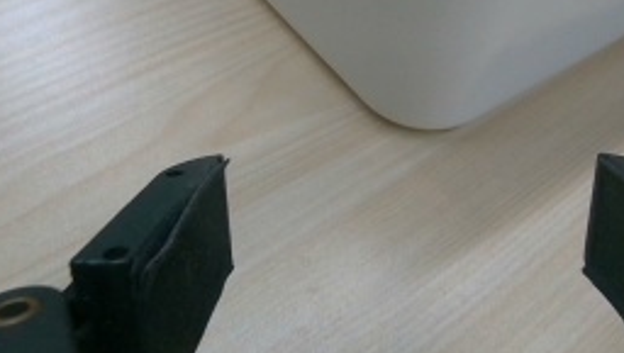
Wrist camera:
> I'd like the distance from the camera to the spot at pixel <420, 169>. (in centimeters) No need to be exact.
20 cm
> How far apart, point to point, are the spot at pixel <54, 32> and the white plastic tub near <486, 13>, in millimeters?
188 mm
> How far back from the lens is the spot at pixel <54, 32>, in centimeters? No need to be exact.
24 cm
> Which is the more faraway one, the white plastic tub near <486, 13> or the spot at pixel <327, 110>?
the spot at pixel <327, 110>
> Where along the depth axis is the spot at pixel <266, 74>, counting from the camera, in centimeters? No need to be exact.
23 cm
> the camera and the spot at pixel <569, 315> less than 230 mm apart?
yes
